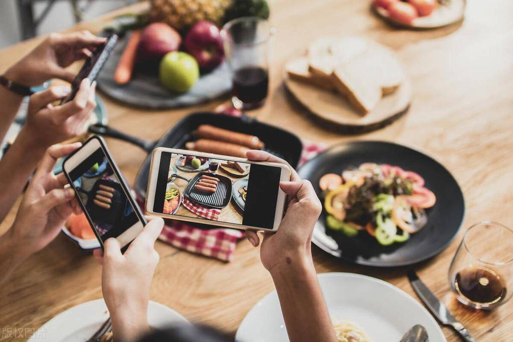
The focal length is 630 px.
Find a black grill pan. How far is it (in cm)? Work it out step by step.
Position in the image: (184, 135)
Endpoints: (90, 131), (298, 138)
Span in the image = sqrt((298 - 90)^2 + (138 - 131)^2) = 208 px
Physical span: about 34.4 cm
Depth = focal length * physical span / span in the image = 630 * 34.4 / 208 = 104.2 cm
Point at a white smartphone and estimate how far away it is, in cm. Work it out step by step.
Position in the image: (215, 189)
Endpoints: (148, 180), (284, 199)
Span in the image = sqrt((284 - 148)^2 + (199 - 180)^2) = 137 px
Physical span: about 17.0 cm
Depth = focal length * physical span / span in the image = 630 * 17.0 / 137 = 78.2 cm
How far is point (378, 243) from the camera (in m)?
0.903
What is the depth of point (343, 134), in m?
1.087
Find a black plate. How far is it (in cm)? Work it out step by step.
Position in the image: (367, 244)
Endpoints: (298, 172), (458, 228)
Span in the image = sqrt((458 - 298)^2 + (228 - 172)^2) = 170 px
Physical span: about 25.1 cm
Depth = focal length * physical span / span in the image = 630 * 25.1 / 170 = 93.0 cm
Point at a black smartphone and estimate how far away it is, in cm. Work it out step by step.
Position in the image: (103, 193)
Endpoints: (80, 148), (129, 243)
Span in the image = sqrt((129 - 80)^2 + (243 - 148)^2) = 107 px
Physical span: about 13.7 cm
Depth = focal length * physical span / span in the image = 630 * 13.7 / 107 = 80.7 cm
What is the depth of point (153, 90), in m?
1.175
